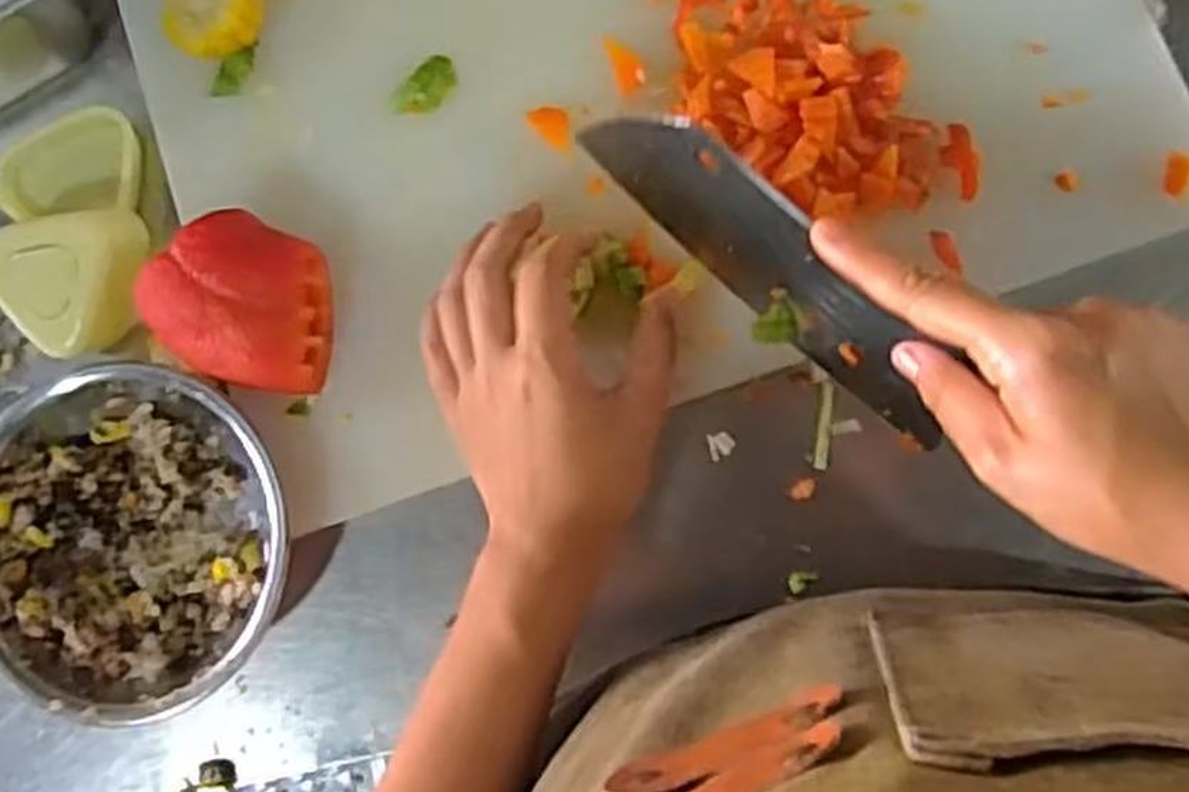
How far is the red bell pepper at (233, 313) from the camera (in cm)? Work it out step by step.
Edge pixels: (134, 302), (333, 302)
Physical size ≈ 8.8 cm
Size in pixels = 333 − 134 = 199 px
Focal length ≈ 1100 px
Distance = focal length × physical size / size in pixels = 1100 × 8.8 / 199 = 48.6 cm
